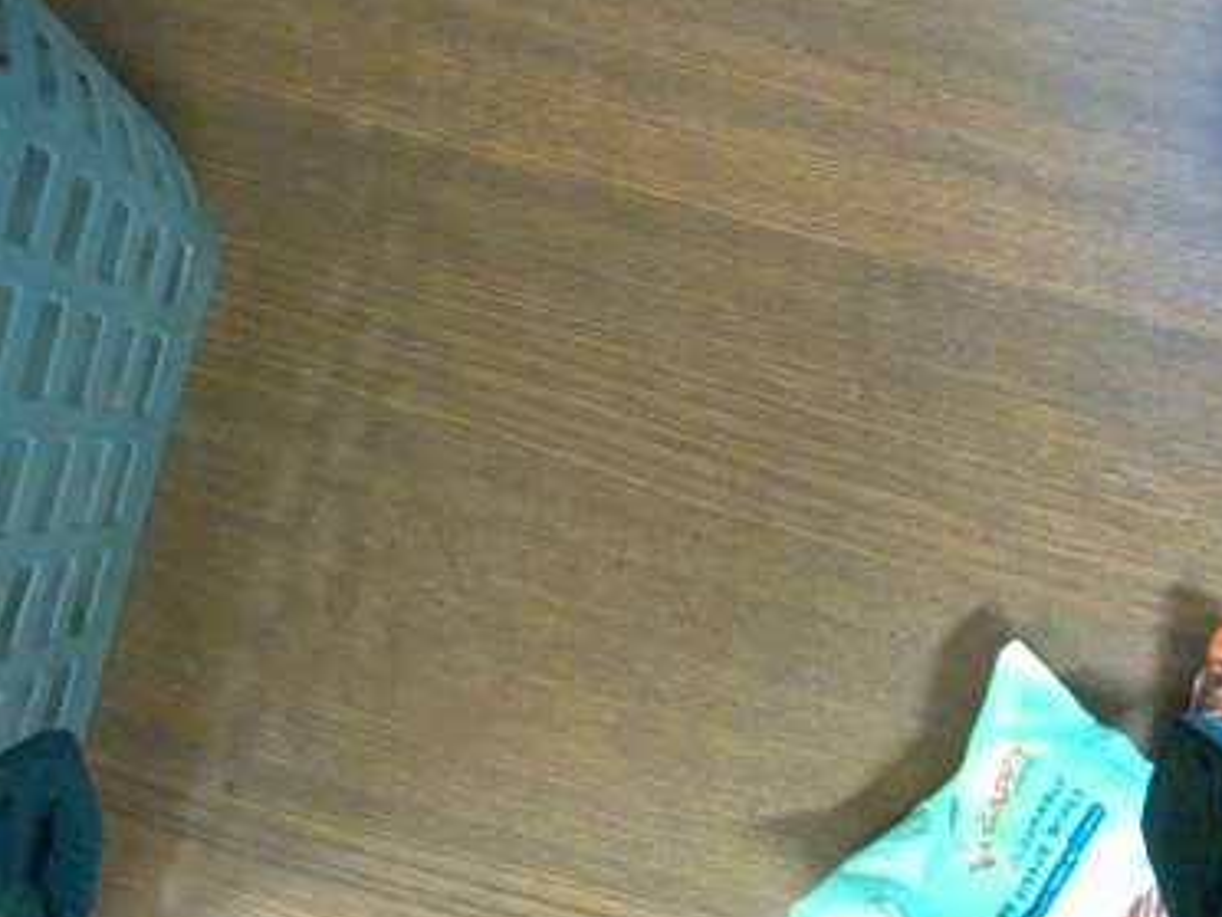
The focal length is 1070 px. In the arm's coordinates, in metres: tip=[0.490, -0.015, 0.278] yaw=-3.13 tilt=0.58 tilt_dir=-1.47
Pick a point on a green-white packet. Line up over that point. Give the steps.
Green-white packet: pixel (980, 898)
Spot straight below the gripper: (672, 600)
Error right in the image ≈ 0.100 m
Error up in the image ≈ -0.093 m
Image right, in the arm's axes = (cos(yaw), sin(yaw)) = (cos(-3.13), sin(-3.13)) = (-1.000, -0.012)
Image up, in the arm's axes = (-sin(yaw), cos(yaw)) = (0.012, -1.000)
Move = error right * image right + error up * image up = 0.100 * (-1.000, -0.012) + (-0.093) * (0.012, -1.000) = (-0.101, 0.092) m
New position = tip + move = (0.490, -0.015) + (-0.101, 0.092) = (0.389, 0.077) m
Distance to move = sqrt((-0.101)^2 + 0.092^2) = 0.137 m
Lined up already (within 0.02 m)? 0.137 >= 0.02, so no
